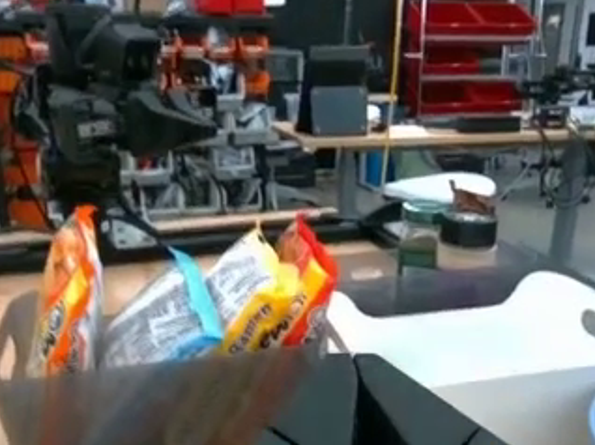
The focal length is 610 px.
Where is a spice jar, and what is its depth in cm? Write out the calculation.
Position in the image: (464, 229)
Edge pixels: (466, 212), (466, 268)
Apparent size = 268 - 212 = 56 px
Actual size ≈ 4.8 cm
Distance = focal length · actual size / apparent size = 610 · 4.8 / 56 = 52.3 cm
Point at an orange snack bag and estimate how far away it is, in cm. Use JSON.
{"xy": [60, 343], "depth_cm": 34.0}
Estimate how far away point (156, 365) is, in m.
0.348
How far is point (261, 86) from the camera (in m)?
2.364
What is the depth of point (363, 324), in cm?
44.6
